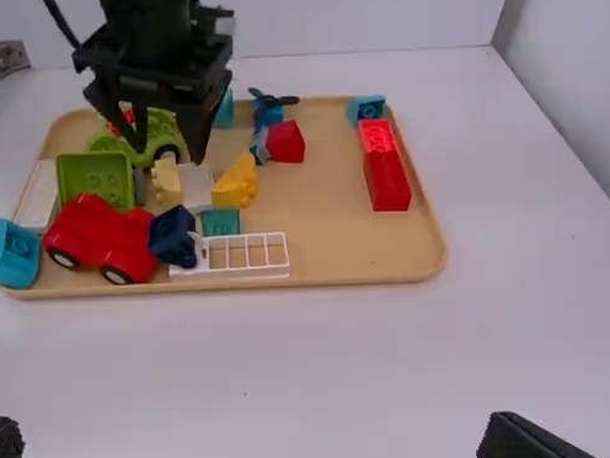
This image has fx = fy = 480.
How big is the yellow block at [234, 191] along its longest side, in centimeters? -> 5.3 centimeters
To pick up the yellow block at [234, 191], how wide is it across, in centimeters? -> 3.5 centimeters
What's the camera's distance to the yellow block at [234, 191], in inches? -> 16.8 inches
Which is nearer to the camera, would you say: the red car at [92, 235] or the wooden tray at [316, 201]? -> the red car
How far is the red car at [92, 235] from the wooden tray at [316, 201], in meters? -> 0.204 meters
